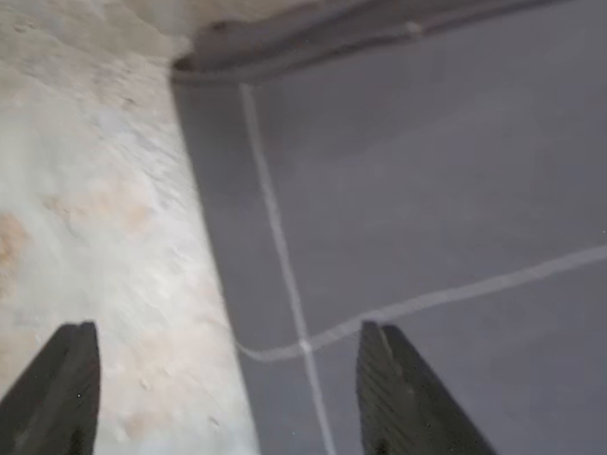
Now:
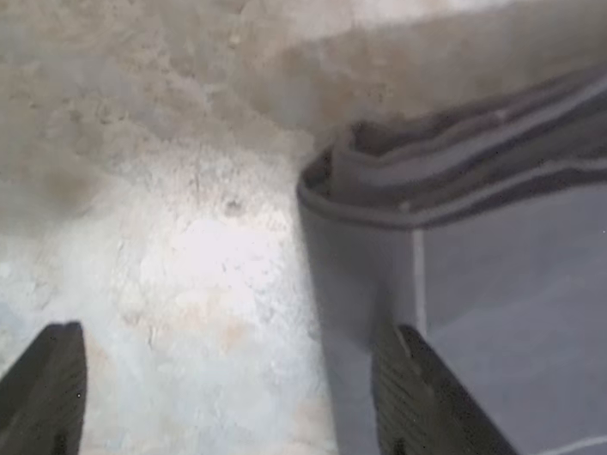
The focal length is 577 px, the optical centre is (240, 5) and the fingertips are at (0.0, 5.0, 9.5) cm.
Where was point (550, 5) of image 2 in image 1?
out of view
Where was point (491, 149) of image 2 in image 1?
[311, 26]
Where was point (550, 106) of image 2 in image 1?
out of view
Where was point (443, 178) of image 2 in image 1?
[271, 48]
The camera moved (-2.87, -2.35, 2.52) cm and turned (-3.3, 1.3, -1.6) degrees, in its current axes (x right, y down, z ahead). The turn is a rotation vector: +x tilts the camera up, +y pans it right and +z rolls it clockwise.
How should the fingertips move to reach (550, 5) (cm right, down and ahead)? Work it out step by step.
Match in image 1: out of view, so can't triangulate
Depth ≈ 10.6 cm
Right of the camera = (x - centre x) × depth / focal length = (550 - 240) × 10.6 / 577 = 5.7 cm
Down from the camera = (y - centre y) × depth / focal length = (5 - 5) × 10.6 / 577 = 0.0 cm
Offset = (right, down, depth) - fingertips = (5.7, 0.0, 10.6) - (0.0, 5.0, 9.5) = (5.7, -5.0, 1.1) cm
Between the fingers? no
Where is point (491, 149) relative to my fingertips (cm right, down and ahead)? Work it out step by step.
Match in image 1: (311, 26)
Lens distortion: small
Corrected for the turn = (311, 26) rotated by (3.3, -1.3, 1.6) degrees = (298, -5)
Shift in x = 298 - 491 = -193 px
Pixels from centre = 298 - 240 = 58 px
Depth = (focal length × move right - pixels from centre × move ahead) / shift = (577 × (-2.87) - 58 × 2.52) / (-193) = (-1655.99 - 146.16) / (-193) = -1802.15 / (-193) = 9.3 cm
Right of the camera = (x - centre x) × depth / focal length = (491 - 240) × 9.3 / 577 = 4.0 cm
Down from the camera = (y - centre y) × depth / focal length = (149 - 5) × 9.3 / 577 = 2.3 cm
Offset = (right, down, depth) - fingertips = (4.0, 2.3, 9.3) - (0.0, 5.0, 9.5) = (4.0, -2.7, -0.2) cm
Between the fingers? no
